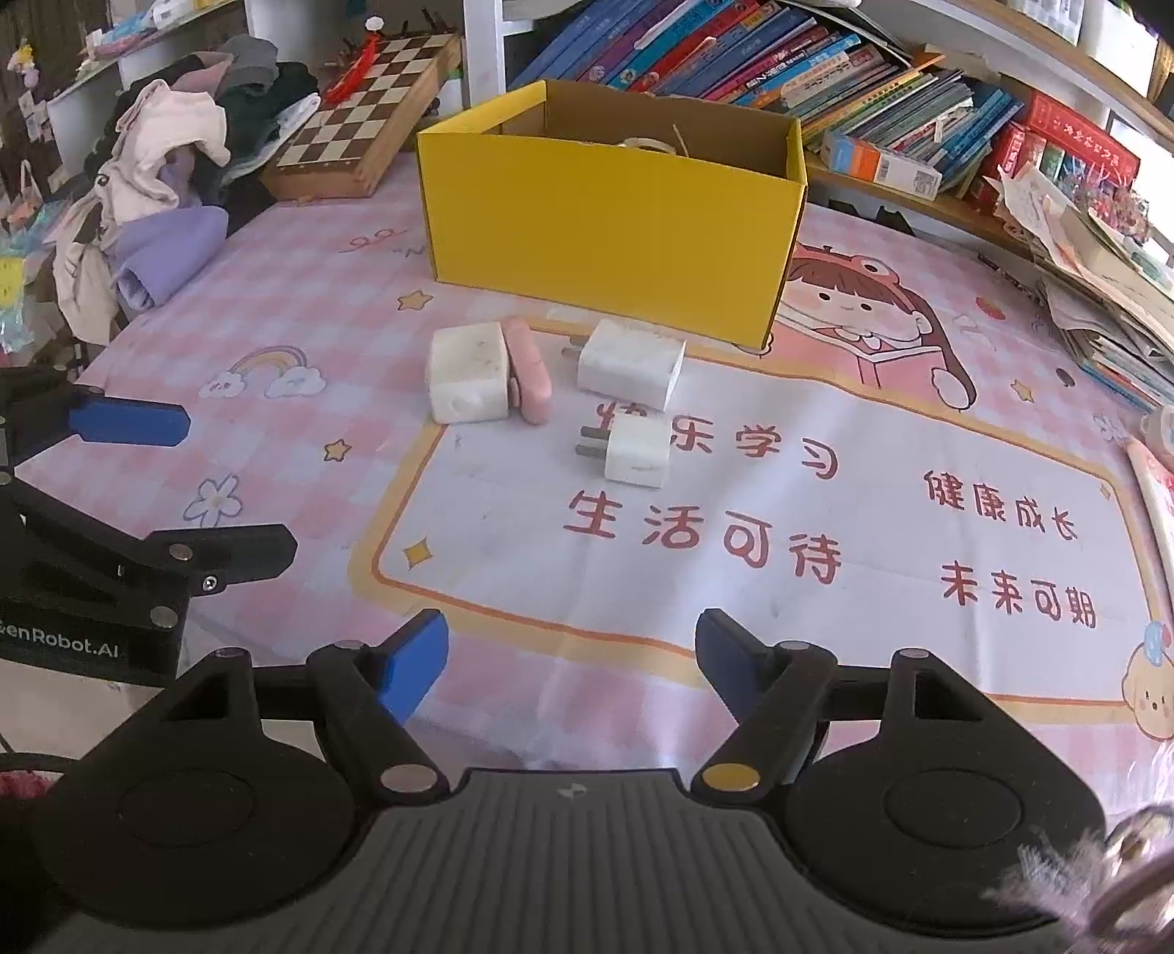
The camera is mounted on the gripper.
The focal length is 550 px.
Prompt: How wide does the hand have to open to take the small white plug adapter?
Response: 3.2 cm

Prompt: How far off is the small white plug adapter from whoever took this picture?
Response: 25.1 cm

Prompt: Please identify which of the chessboard and the large white charger block is nearest the camera.
Response: the large white charger block

Prompt: Tell me the distance from the viewpoint to the yellow cardboard box.
Response: 30.1 cm

